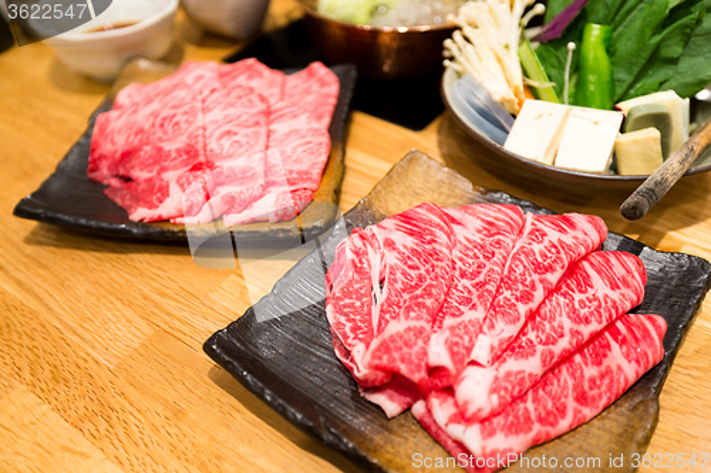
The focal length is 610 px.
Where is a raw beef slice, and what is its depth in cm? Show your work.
Position in the image: (555, 330)
Endpoints: (461, 412), (637, 257)
Size in pixels = √((637 − 461)² + (412 − 257)²) = 235 px
Actual size ≈ 13.1 cm
Distance from the camera = focal length × actual size / size in pixels = 610 × 13.1 / 235 = 34.0 cm
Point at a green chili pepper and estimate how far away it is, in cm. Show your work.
Position in the image: (596, 68)
Endpoints: (595, 107), (596, 24)
Size in pixels = √((596 − 595)² + (107 − 24)²) = 83 px
Actual size ≈ 6.4 cm
Distance from the camera = focal length × actual size / size in pixels = 610 × 6.4 / 83 = 47.0 cm
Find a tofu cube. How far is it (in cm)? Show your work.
Position in the image: (538, 131)
Endpoints: (521, 155), (556, 104)
Size in pixels = √((556 − 521)² + (155 − 104)²) = 62 px
Actual size ≈ 4.4 cm
Distance from the camera = focal length × actual size / size in pixels = 610 × 4.4 / 62 = 43.3 cm
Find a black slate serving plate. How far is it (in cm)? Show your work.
Position in the image: (114, 219)
Endpoints: (14, 208), (344, 168)
Size in pixels = √((344 − 14)² + (208 − 168)²) = 332 px
Actual size ≈ 25.0 cm
Distance from the camera = focal length × actual size / size in pixels = 610 × 25.0 / 332 = 45.9 cm
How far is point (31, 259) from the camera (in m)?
0.451
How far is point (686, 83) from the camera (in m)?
0.451
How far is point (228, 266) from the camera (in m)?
0.433
